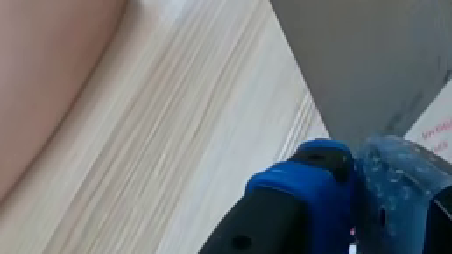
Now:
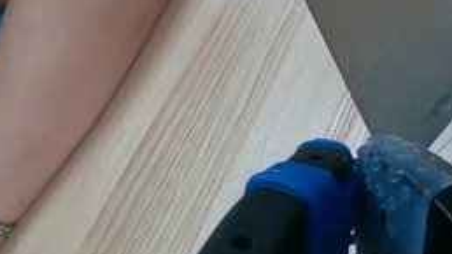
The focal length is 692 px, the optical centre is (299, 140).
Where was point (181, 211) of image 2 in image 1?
[137, 229]
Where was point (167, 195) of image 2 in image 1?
[122, 214]
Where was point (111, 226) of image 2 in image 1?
[66, 246]
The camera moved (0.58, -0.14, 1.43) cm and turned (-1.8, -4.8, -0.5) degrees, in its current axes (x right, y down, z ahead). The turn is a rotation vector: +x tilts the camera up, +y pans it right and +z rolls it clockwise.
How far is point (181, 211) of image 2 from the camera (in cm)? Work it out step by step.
Match in image 1: (137, 229)
Lens distortion: small
Without the rotation = (137, 229) rotated by (1.8, 4.8, 0.5) degrees = (197, 205)
Disparity in x = 197 − 181 = 16 px
Pixels from centre = 197 − 299 = -102 px
Depth = (focal length × move right − pixels from centre × move ahead) / disparity = (692 × 0.58 − (-102) × 1.43) / 16 = (401.36 − (-145.86)) / 16 = 547.22 / 16 = 34.2 cm
